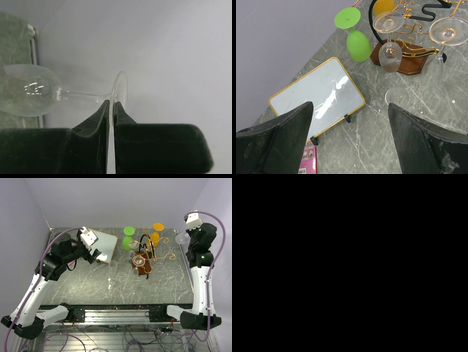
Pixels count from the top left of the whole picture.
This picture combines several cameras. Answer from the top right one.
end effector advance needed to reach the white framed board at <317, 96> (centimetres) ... 22.7
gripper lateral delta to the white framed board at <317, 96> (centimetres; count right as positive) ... -12.7
